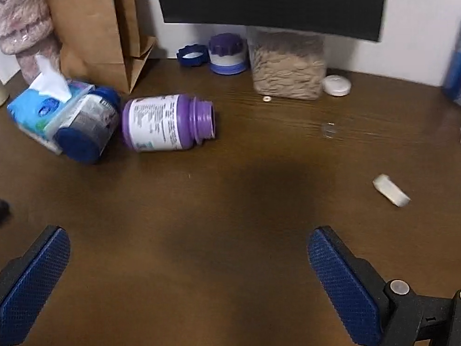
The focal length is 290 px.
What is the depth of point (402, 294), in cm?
5.8
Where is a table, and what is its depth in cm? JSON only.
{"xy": [216, 270], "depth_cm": 24.1}
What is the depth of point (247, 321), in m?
0.202
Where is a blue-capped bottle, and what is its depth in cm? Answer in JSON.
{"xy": [86, 127], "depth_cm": 32.3}
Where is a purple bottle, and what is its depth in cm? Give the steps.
Position in the image: (165, 123)
Endpoints: (121, 127), (215, 119)
Size in pixels = sqrt((215 - 121)**2 + (127 - 119)**2) = 94 px
Real size ~ 10.4 cm
Depth = focal length * real size / size in pixels = 290 * 10.4 / 94 = 32.1 cm
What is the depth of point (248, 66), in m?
0.442
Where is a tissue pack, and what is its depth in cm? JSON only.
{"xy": [44, 106], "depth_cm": 37.0}
